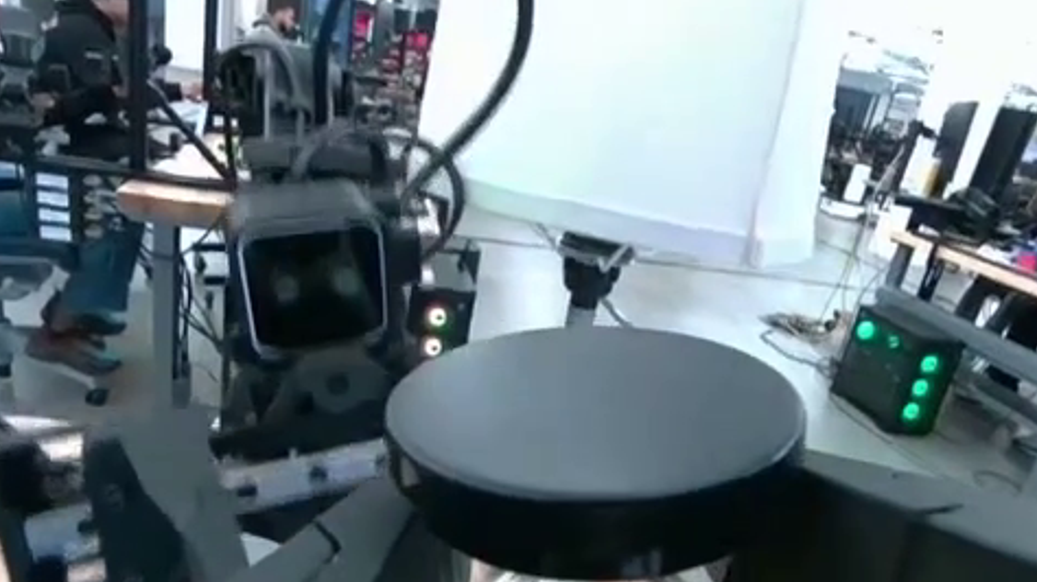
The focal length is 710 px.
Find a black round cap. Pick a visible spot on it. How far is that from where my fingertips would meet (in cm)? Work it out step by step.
Where the fingertips would meet: pixel (588, 467), depth ~ 10.9 cm
Black round cap: pixel (593, 445), depth ~ 7.7 cm
Forward = object depth - fingertip depth = 7.7 - 10.9 = -3.2 cm
Right of the fingertips ~ -0.2 cm
Down from the fingertips ~ -0.8 cm
Distance = sqrt(forward**2 + right**2 + down**2) = sqrt((-3.2)**2 + (-0.2)**2 + (-0.8)**2) = 3.3 cm
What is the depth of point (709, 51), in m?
0.342
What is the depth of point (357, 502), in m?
0.080
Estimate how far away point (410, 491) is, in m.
0.078
